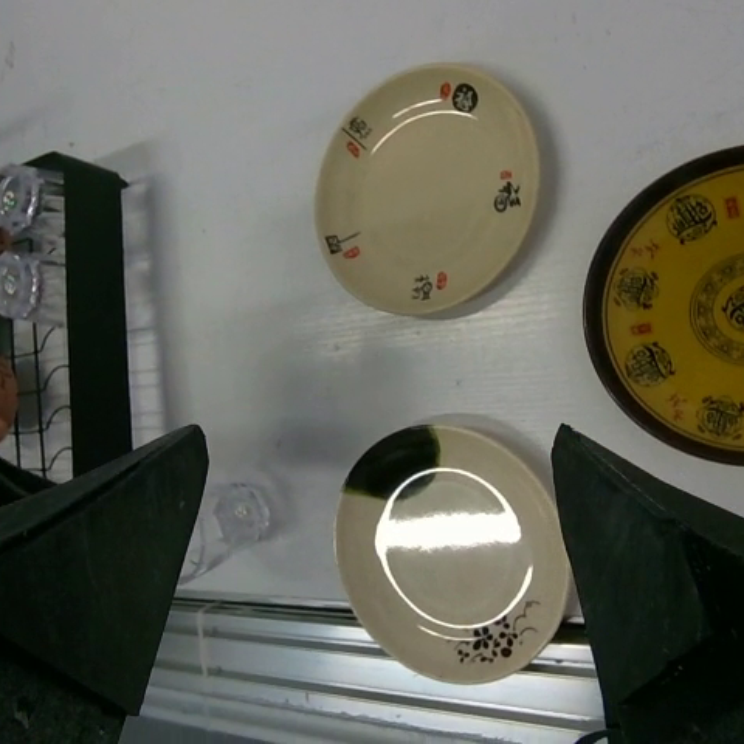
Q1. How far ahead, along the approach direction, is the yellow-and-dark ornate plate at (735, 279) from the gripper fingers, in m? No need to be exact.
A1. 0.14 m

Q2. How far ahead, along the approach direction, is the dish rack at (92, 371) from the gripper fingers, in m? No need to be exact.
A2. 0.21 m

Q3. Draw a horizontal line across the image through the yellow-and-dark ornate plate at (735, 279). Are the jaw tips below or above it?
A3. Below

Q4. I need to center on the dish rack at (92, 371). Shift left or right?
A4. Left

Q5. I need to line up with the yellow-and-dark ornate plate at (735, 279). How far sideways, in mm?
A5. Right 170 mm

